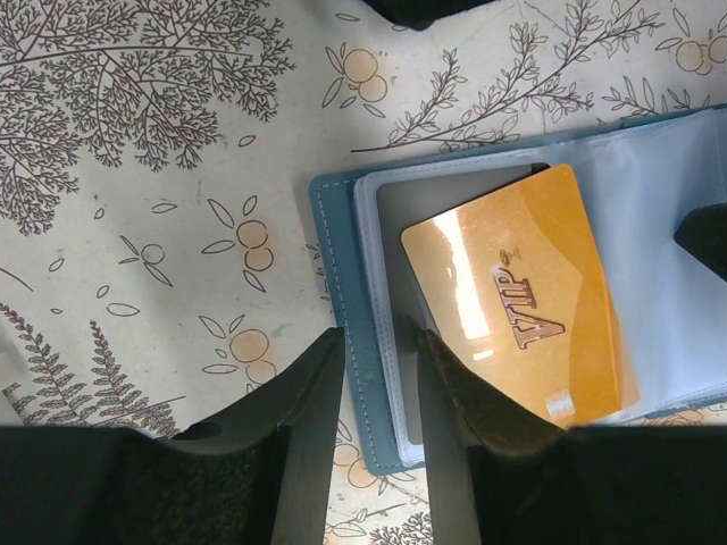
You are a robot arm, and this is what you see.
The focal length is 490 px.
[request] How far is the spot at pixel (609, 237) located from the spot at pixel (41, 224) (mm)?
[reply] Roughly 174 millimeters.
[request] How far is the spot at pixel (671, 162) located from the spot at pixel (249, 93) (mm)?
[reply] Roughly 130 millimeters.
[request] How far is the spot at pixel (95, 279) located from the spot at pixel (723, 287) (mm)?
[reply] Roughly 204 millimeters.
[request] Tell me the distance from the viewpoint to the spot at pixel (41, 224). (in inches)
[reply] About 6.0 inches.
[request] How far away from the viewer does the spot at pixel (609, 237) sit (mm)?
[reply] It's roughly 147 millimeters from the lens.
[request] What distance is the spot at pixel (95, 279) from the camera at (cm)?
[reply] I'd estimate 15.6 centimeters.
